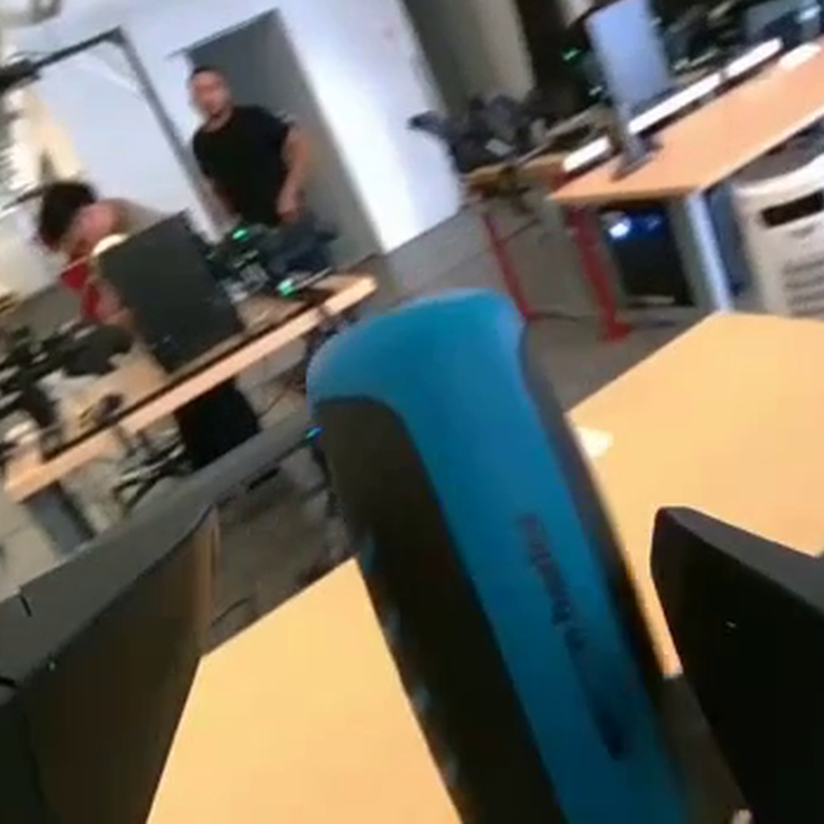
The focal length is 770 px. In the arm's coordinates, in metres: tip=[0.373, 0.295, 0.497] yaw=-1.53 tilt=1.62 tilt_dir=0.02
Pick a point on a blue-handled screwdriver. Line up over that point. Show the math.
Blue-handled screwdriver: at (493, 542)
Where the gripper would land: below the picture
Offset right in the picture ≈ 0.008 m
Offset up in the picture ≈ -0.023 m (measured parallel to the ground, though from here the point appears above the landing spot)
Picture right, in the arm's axes = (cos(yaw), sin(yaw)) = (cos(-1.53), sin(-1.53)) = (0.041, -0.999)
Picture up, in the arm's axes = (-sin(yaw), cos(yaw)) = (0.999, 0.041)
Move = offset right × picture right + offset up × picture up = 0.008 × (0.041, -0.999) + (-0.023) × (0.999, 0.041) = (-0.023, -0.009) m
Goal = tip + move = (0.373, 0.295) + (-0.023, -0.009) = (0.350, 0.286) m
Length of the move = √((-0.023)² + (-0.009)²) = 0.025 m
Lined up already (within 0.02 m)? 0.025 ≥ 0.02, so no
